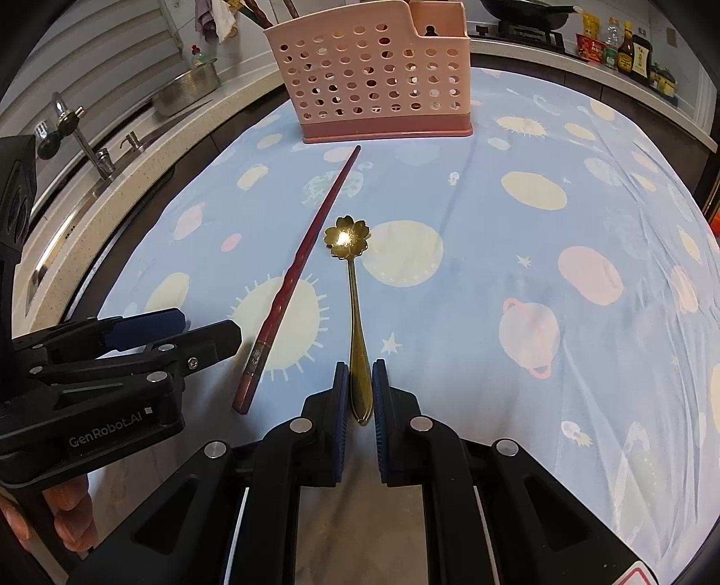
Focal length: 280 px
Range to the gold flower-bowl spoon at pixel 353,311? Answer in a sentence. The depth of the gold flower-bowl spoon at pixel 353,311 is 0.146m.
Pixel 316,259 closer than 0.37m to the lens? yes
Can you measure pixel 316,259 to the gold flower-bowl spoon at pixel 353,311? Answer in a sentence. Between pixel 316,259 and the gold flower-bowl spoon at pixel 353,311, the distance is 0.046m.
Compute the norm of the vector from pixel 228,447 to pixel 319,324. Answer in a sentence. The direct distance between pixel 228,447 and pixel 319,324 works out to 0.089m.
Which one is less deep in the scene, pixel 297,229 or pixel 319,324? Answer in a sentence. Of pixel 297,229 and pixel 319,324, the lower depth value goes to pixel 319,324.
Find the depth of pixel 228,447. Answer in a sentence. Looking through the camera, pixel 228,447 is about 0.064m away.
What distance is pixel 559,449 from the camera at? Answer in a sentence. Pixel 559,449 appears at a camera distance of 0.088m.
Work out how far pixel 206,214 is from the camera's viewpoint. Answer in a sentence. From the look of it, pixel 206,214 is 0.232m from the camera.
